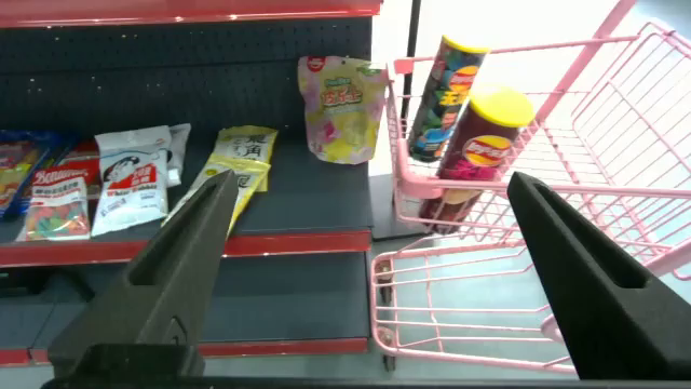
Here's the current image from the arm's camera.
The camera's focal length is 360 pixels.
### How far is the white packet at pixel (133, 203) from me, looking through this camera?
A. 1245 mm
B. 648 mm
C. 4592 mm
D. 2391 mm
B

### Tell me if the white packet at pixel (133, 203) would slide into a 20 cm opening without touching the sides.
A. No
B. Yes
B

